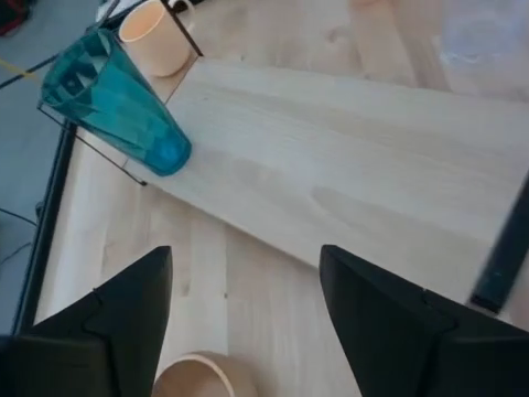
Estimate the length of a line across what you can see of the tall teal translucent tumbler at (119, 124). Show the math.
Actual size ≈ 14.8 cm
Opposite edges: (66, 50), (151, 169)
Apparent size = √((151 − 66)² + (169 − 50)²) = 146 px
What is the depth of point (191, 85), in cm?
48.8
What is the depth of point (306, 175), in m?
0.342
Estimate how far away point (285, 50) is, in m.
0.495
